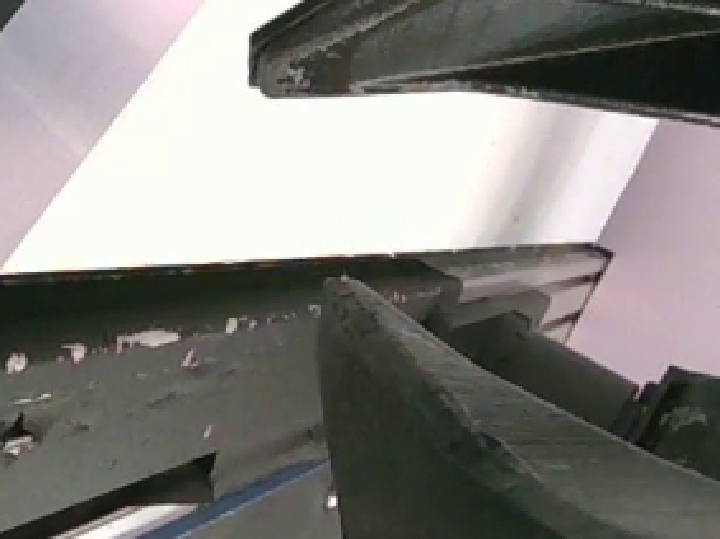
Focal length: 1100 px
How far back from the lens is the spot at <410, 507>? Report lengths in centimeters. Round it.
11 centimeters
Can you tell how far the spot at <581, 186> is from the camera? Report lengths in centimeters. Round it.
58 centimeters
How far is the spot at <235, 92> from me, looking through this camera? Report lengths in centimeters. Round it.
20 centimeters
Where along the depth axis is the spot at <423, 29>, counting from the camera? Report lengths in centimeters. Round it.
14 centimeters
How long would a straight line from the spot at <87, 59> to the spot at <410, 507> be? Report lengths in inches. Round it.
3 inches
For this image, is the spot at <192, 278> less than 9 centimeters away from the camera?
No
